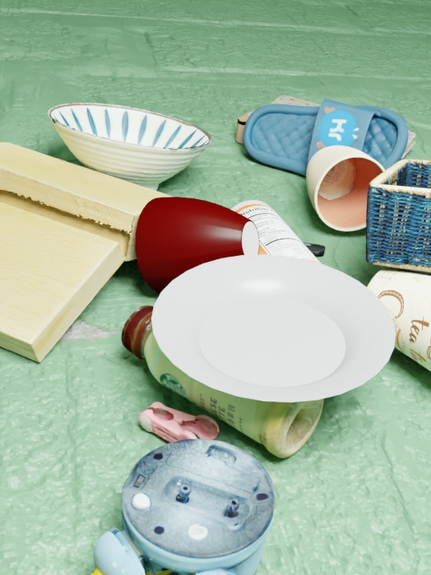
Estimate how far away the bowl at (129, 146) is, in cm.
84.1
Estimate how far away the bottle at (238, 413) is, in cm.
55.9
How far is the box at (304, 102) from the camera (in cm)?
102.8
